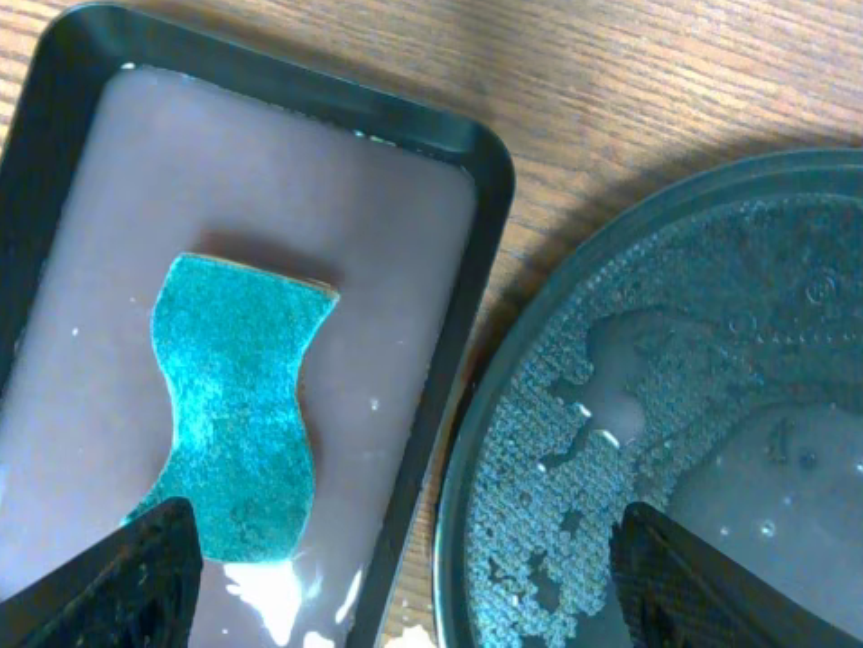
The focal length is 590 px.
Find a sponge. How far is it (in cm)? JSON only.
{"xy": [241, 314], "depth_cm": 23.1}
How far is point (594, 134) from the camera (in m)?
0.272
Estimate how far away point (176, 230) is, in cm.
25.7
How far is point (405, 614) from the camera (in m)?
0.265
